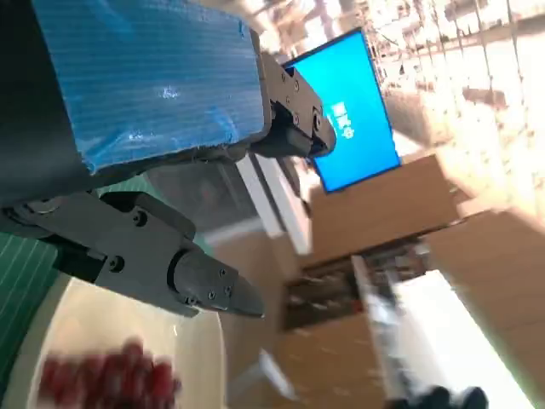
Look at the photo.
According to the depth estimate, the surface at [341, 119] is 1.30 m from the camera.
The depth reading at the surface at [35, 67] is 0.05 m.
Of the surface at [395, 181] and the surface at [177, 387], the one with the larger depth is the surface at [395, 181].
